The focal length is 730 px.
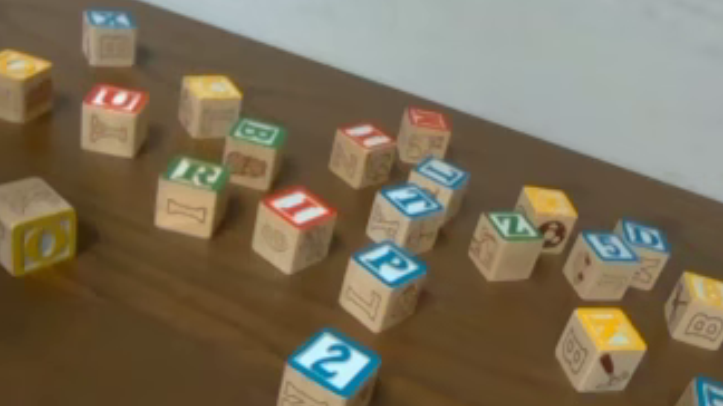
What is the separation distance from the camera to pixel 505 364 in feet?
1.178

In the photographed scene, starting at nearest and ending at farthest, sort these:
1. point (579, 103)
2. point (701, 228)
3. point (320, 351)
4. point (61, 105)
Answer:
point (320, 351), point (61, 105), point (701, 228), point (579, 103)

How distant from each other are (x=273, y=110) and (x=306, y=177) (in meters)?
0.090

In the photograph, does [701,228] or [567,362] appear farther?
[701,228]

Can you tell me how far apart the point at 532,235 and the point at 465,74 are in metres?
0.224

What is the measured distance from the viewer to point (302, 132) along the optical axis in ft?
1.699

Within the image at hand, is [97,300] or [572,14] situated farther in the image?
[572,14]

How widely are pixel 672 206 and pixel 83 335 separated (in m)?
0.435

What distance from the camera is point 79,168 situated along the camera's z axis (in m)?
0.427

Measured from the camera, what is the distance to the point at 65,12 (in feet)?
1.974

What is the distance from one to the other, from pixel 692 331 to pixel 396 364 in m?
0.185

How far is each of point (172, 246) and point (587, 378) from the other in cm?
22.0

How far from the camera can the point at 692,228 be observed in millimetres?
527

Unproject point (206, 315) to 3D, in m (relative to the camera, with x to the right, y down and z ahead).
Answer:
(-0.071, 0.053, 0.347)

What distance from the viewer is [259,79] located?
0.579 m

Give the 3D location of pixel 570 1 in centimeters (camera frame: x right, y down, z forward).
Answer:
(16.2, -15.6, 54.5)

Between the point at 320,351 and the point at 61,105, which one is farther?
the point at 61,105

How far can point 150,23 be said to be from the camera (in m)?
0.623

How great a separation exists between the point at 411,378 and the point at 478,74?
32.6cm

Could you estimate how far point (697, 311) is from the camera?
0.394 m

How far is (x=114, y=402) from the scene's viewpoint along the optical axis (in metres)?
0.296

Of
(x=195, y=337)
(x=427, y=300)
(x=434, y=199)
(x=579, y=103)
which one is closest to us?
(x=195, y=337)

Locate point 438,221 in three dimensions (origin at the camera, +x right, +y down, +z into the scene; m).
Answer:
(0.046, 0.011, 0.417)
